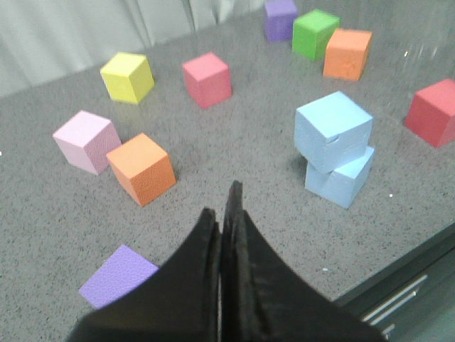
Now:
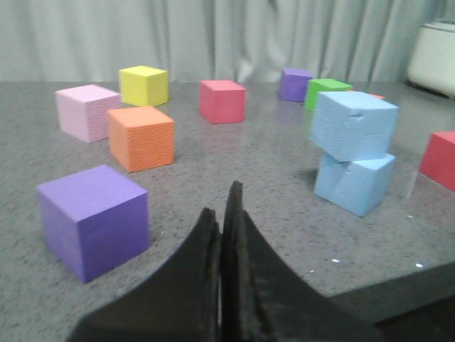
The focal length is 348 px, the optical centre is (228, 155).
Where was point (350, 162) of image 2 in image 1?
[332, 171]
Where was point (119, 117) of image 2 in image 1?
[119, 165]
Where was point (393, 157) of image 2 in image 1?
[373, 150]
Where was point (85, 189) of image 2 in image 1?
[117, 281]
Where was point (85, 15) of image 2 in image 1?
[43, 11]
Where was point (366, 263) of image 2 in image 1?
[350, 266]
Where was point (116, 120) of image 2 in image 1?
[118, 169]
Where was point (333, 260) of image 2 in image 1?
[323, 269]
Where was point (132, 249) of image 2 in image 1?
hidden
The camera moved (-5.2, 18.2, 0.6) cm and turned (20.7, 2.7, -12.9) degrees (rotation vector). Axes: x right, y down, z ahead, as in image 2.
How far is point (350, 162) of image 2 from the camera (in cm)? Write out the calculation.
Match in image 1: (332, 171)
Lens distortion: small
Without the rotation = (332, 171) rotated by (-20.7, -2.7, 12.9) degrees = (302, 327)
Shift in y = 327 - 162 = 165 px
Pixels from centre = 327 - 155 = 172 px
Depth = (focal length × move down - pixels from centre × move ahead) / shift = (348 × 18.2 - 172 × 0.6) / 165 = (6333.6 - 103.2) / 165 = 6230.4 / 165 = 37.8 cm
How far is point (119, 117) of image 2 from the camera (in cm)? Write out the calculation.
Match in image 1: (119, 165)
Lens distortion: small
Without the rotation = (119, 165) rotated by (-20.7, -2.7, 12.9) degrees = (78, 268)
Shift in y = 268 - 117 = 151 px
Pixels from centre = 268 - 155 = 113 px
Depth = (focal length × move down - pixels from centre × move ahead) / shift = (348 × 18.2 - 113 × 0.6) / 151 = (6333.6 - 67.8) / 151 = 6265.8 / 151 = 41.5 cm
